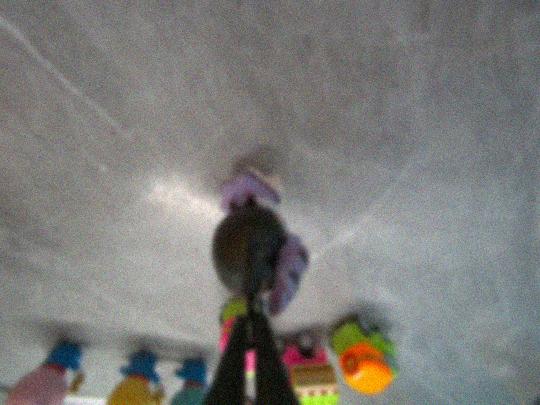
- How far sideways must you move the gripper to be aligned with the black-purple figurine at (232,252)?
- left: 0.8 cm
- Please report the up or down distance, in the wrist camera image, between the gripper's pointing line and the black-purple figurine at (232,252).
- up: 2.9 cm
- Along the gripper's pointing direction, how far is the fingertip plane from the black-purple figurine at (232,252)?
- 0.9 cm
